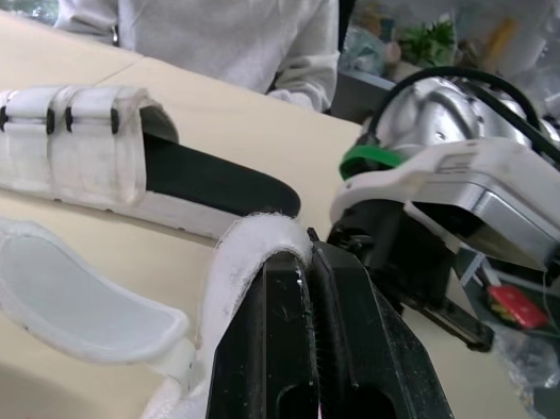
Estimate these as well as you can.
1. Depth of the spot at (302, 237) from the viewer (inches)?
approximately 3.8 in
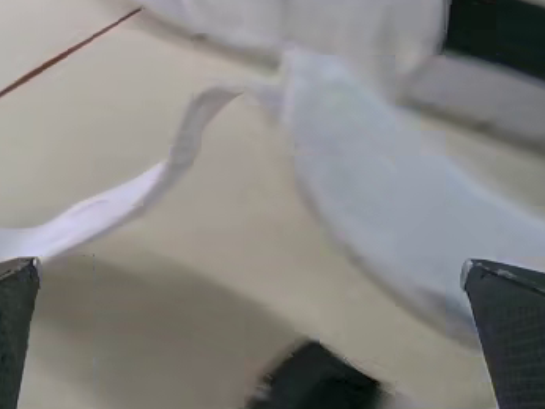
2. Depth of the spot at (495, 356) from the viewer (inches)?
approximately 3.8 in
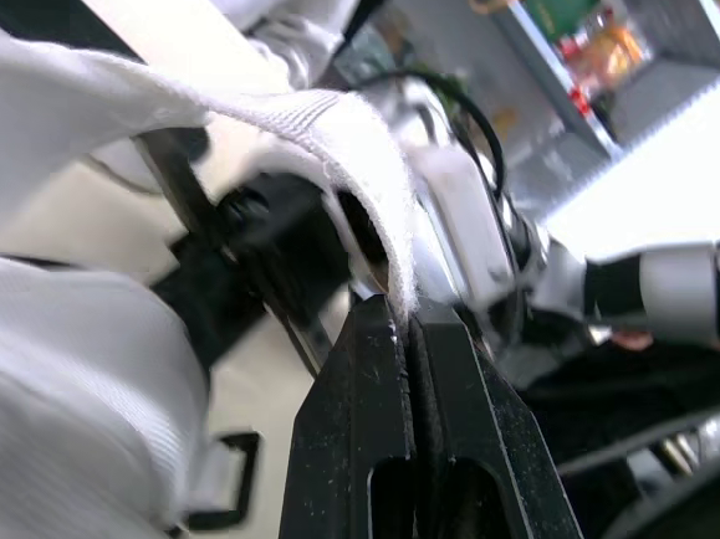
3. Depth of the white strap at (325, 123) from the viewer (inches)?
approximately 3.5 in
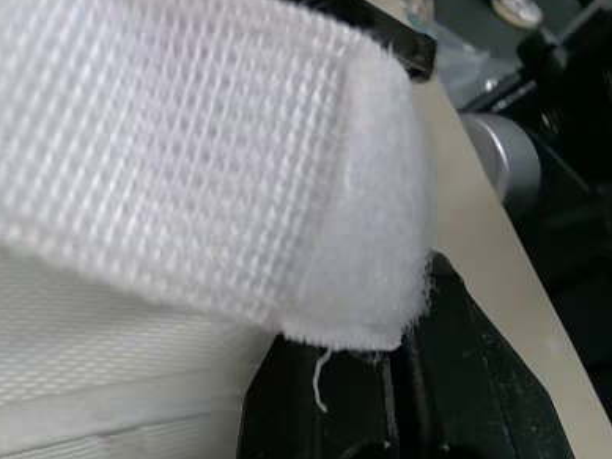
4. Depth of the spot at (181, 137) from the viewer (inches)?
approximately 2.3 in
